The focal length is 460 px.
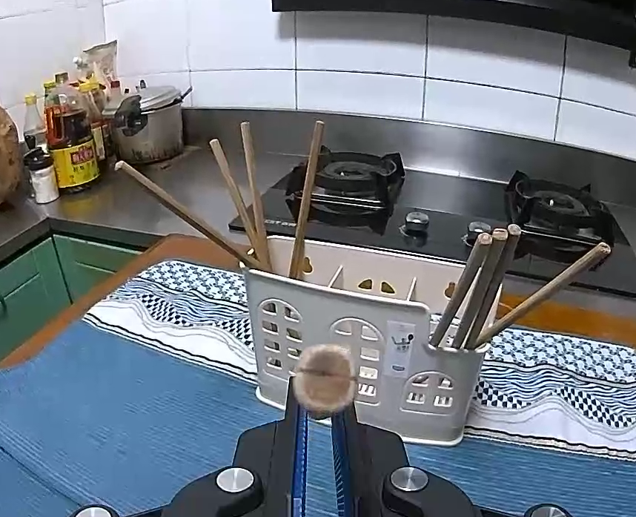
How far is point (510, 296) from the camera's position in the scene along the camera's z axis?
0.588 meters

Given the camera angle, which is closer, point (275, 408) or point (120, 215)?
point (275, 408)

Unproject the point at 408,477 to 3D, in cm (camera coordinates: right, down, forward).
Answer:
(1.7, 4.1, 7.8)

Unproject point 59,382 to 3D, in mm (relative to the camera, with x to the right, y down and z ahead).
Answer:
(-272, 128, 413)

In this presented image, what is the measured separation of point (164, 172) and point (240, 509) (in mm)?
1106

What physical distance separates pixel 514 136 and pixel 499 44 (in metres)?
0.222

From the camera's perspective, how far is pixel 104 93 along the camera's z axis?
3.918 feet

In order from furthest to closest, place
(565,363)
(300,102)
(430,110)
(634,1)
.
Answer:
1. (300,102)
2. (430,110)
3. (634,1)
4. (565,363)

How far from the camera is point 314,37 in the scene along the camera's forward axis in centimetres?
104.4

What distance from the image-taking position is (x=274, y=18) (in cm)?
104.9

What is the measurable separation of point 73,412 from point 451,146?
37.63 inches

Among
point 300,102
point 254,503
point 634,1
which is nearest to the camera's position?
point 254,503

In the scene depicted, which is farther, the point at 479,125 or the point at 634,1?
the point at 479,125

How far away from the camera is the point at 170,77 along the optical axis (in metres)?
1.219

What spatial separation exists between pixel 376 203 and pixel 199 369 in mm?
521

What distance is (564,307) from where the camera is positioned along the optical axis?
0.552 metres

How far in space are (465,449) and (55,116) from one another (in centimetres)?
106.3

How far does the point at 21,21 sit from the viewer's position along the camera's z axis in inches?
35.63

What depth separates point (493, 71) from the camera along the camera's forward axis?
3.096 feet

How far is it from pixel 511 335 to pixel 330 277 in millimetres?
243

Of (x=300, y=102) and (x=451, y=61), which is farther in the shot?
(x=300, y=102)

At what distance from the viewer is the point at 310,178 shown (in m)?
0.366

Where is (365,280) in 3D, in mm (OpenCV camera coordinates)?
(39, 18, 374)
